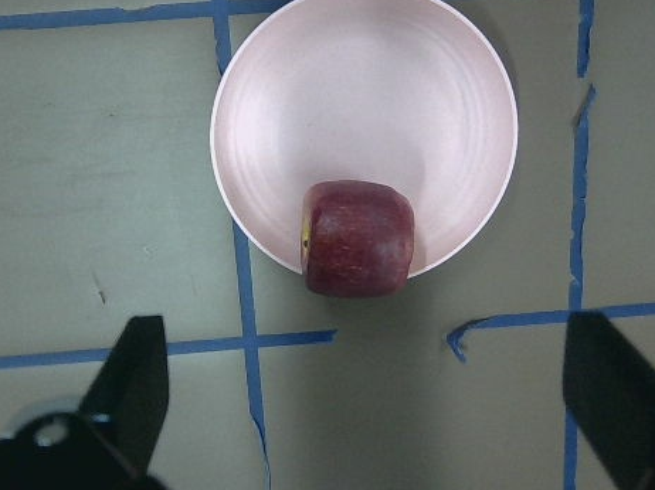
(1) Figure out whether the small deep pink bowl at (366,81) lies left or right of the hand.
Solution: Right, judging by the image.
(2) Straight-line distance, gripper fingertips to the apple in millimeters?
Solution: 227 millimeters away.
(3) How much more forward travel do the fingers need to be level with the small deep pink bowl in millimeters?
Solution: About 298 millimeters along the axis.
